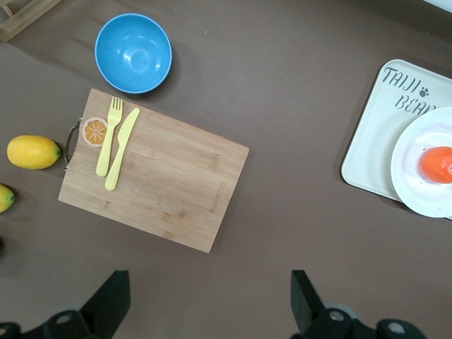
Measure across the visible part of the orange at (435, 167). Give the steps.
Real span ≈ 6.6 cm
Endpoints: (435, 147), (435, 181)
Span in the image = 181 − 147 = 34 px
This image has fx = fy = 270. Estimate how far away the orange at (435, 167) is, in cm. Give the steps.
Distance = focal length × real span ÷ span in the image = 270 × 6.6 ÷ 34 = 52.4 cm
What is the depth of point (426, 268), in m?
0.607
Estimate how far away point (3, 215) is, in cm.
56.6
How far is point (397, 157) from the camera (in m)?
0.570
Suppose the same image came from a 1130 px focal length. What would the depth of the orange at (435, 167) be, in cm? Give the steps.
Distance = focal length × real span ÷ span in the image = 1130 × 6.6 ÷ 34 = 219.4 cm
